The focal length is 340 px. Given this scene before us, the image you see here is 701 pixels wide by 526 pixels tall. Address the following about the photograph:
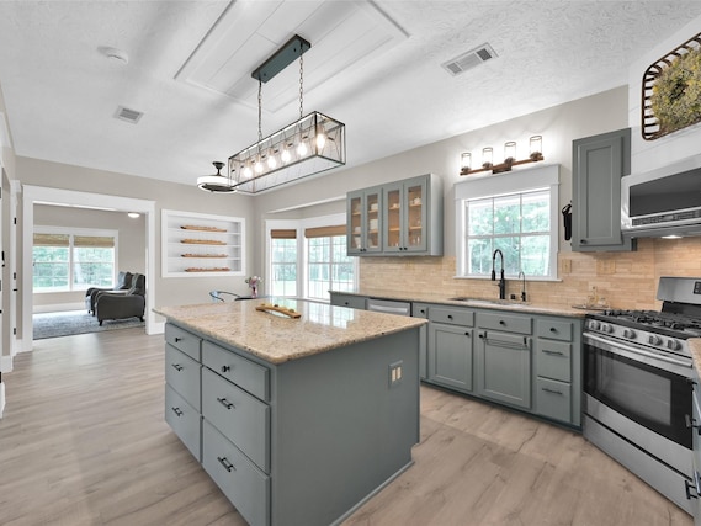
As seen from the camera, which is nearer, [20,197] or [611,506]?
[611,506]

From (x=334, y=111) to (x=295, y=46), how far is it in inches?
44.9

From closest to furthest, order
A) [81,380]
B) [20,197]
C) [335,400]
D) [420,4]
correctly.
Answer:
[335,400]
[420,4]
[81,380]
[20,197]

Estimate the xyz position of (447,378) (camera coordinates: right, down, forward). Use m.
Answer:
(0.96, 1.14, 3.32)

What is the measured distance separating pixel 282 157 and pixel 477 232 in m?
2.43

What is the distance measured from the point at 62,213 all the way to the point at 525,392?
11516mm

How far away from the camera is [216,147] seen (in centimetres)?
451

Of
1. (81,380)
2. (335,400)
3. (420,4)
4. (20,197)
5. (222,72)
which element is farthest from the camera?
(20,197)

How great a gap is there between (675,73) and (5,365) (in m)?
6.87

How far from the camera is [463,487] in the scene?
6.56ft

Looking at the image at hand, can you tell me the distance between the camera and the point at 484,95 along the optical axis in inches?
121

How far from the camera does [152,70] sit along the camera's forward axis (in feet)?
9.06

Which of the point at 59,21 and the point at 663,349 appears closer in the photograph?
the point at 663,349

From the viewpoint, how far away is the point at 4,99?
323 centimetres

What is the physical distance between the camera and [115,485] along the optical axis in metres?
2.03

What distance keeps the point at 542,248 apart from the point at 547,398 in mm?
1472

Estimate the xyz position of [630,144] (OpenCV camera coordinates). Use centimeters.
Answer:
(217, -91, 260)

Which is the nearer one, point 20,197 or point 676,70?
point 676,70

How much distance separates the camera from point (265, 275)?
7.26 meters

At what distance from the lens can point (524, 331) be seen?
2795 millimetres

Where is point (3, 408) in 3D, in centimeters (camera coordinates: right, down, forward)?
(-306, 128, 304)

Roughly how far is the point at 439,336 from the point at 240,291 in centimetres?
524

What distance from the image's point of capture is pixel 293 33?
225 centimetres
